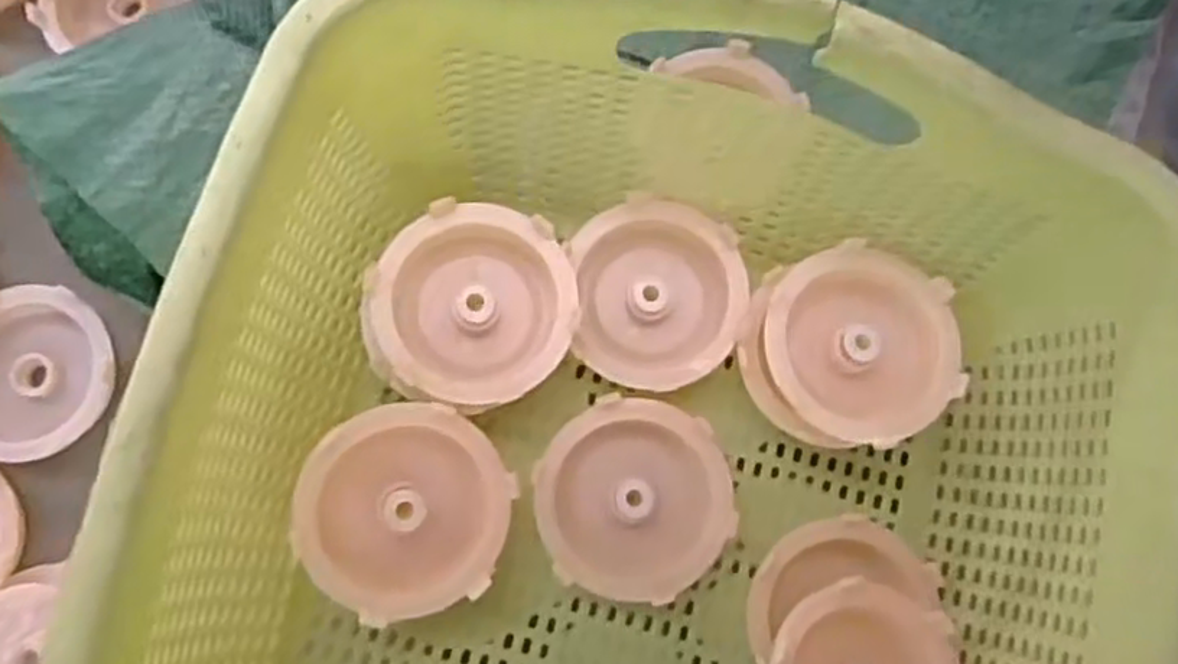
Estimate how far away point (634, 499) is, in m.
0.29
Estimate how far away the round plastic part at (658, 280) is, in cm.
30.8
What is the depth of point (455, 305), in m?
0.28
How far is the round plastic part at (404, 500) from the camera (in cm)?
27.3
